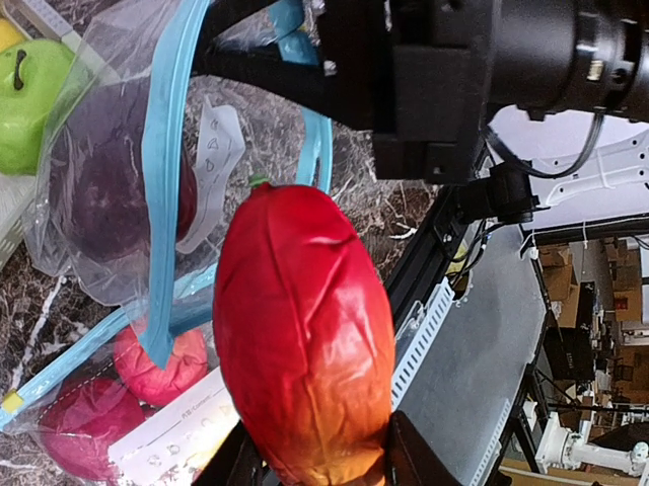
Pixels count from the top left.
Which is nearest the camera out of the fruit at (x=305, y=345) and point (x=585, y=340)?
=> Looking at the fruit at (x=305, y=345) and point (x=585, y=340), what sits nearer the lens is the fruit at (x=305, y=345).
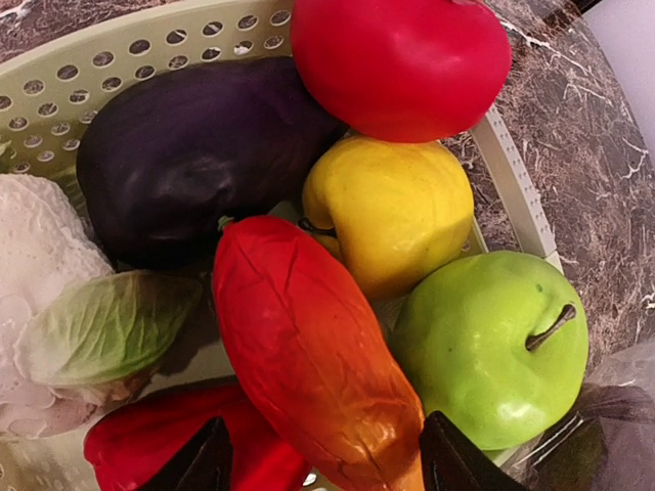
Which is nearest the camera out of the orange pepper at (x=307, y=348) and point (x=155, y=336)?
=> Looking at the orange pepper at (x=307, y=348) and point (x=155, y=336), what sits nearer the lens is the orange pepper at (x=307, y=348).
